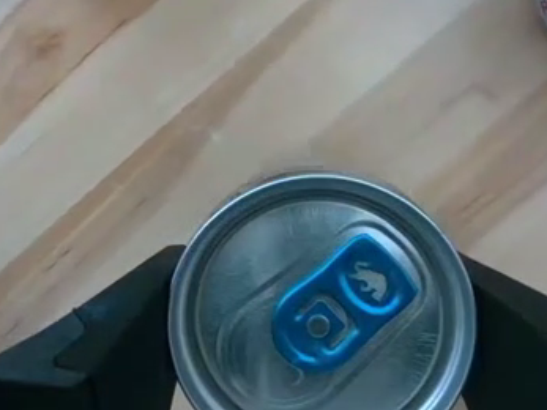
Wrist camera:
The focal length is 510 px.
nearer to lens (the point at [522, 380] / the point at [8, 8]): the point at [522, 380]
estimated depth of the point at [382, 160]: 0.219 m
sensor-to-point at [134, 98] distance: 0.224 m
lens-to-point at [204, 2] distance: 0.218 m
the point at [3, 303] observed depth: 0.238 m
